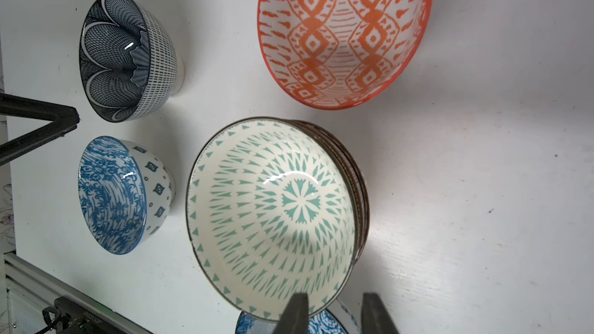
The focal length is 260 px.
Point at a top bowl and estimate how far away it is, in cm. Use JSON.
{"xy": [130, 61], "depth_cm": 29.2}
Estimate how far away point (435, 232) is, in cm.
20.4
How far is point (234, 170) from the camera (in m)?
0.187
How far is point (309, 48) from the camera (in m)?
0.211
